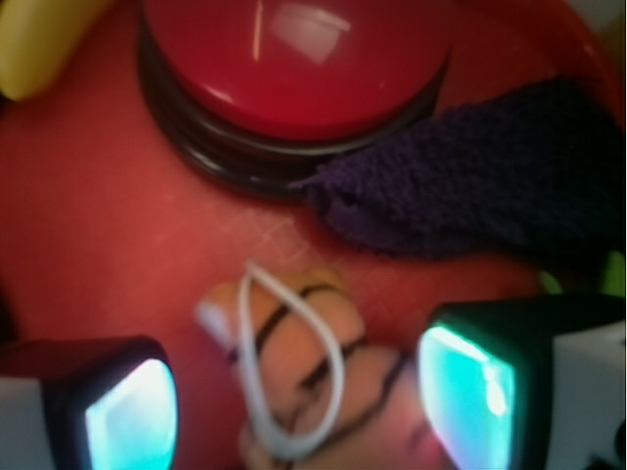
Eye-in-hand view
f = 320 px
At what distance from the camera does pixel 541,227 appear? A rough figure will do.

8 cm

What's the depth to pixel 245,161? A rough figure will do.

8 cm

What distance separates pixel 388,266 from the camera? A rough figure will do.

9 cm

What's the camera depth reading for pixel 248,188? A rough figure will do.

9 cm

